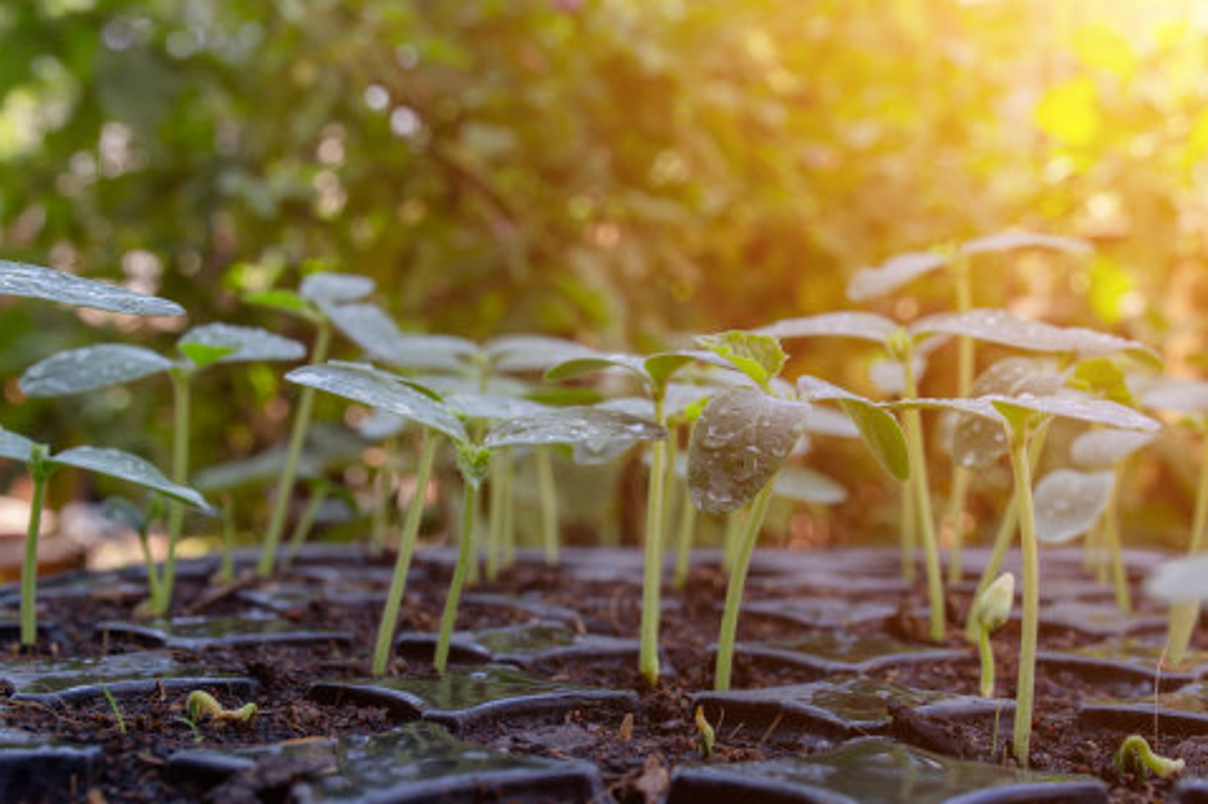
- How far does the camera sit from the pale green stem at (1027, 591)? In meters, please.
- 0.230 meters
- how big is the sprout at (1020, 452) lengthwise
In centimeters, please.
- 6.2 centimeters
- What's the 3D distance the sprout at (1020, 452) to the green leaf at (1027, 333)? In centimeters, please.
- 2.4 centimeters
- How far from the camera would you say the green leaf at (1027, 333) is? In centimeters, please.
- 24.0 centimeters
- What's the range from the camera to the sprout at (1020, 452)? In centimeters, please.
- 22.9 centimeters
